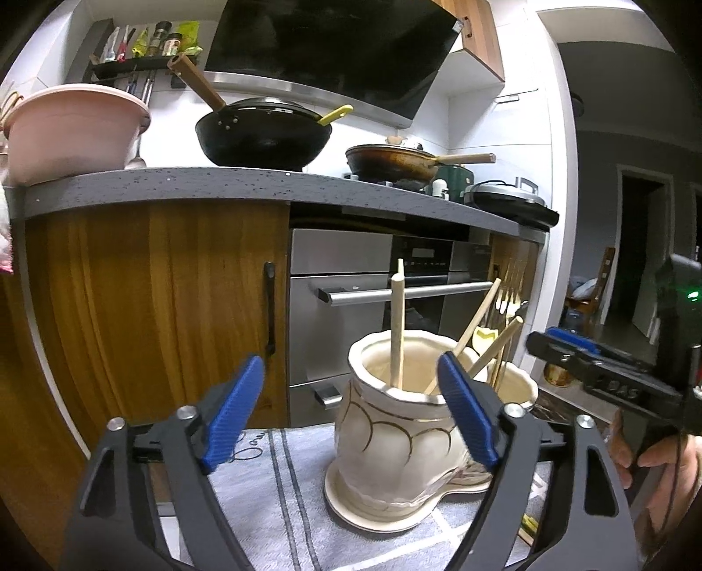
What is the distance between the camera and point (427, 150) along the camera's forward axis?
1.20 m

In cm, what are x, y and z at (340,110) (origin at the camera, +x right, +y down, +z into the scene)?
(-1.7, -38.9, 49.9)

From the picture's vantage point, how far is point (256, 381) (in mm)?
107

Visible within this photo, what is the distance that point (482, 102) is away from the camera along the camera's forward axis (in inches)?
40.09

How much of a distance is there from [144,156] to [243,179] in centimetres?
68.6

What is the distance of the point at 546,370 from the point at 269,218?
1.63m

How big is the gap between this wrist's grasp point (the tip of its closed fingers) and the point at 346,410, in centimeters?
4.5

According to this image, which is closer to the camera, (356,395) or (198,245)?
(356,395)

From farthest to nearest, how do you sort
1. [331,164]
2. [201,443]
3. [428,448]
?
[331,164] > [428,448] > [201,443]

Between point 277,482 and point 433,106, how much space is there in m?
1.58

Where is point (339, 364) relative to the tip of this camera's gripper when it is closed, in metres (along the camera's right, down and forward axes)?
(-0.016, 0.117, 0.395)

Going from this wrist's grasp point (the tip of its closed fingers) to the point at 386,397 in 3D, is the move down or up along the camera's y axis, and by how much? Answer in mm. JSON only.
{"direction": "down", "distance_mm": 18}

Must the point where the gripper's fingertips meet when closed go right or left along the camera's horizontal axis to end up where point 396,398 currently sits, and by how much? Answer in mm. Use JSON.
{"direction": "right", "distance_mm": 23}

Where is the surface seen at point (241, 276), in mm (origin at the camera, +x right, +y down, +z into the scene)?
(-159, -18, 382)

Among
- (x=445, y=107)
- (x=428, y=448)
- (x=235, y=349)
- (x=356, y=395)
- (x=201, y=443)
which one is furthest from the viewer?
(x=445, y=107)

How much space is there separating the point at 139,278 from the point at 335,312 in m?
0.34

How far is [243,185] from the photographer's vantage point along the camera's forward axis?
324mm

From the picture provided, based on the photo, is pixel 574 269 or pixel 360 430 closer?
pixel 360 430

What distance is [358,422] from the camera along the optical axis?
13.9 cm

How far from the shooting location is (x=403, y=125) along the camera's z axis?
1.04 m

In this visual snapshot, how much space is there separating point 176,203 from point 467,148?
1.36 m

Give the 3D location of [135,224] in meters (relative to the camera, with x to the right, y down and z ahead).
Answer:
(-0.292, -0.087, 0.279)

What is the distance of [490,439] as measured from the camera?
63 mm

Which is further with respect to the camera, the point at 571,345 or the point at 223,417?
the point at 571,345

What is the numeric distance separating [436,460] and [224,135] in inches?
24.55

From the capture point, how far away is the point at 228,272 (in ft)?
1.21

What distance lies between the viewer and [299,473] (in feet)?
0.69
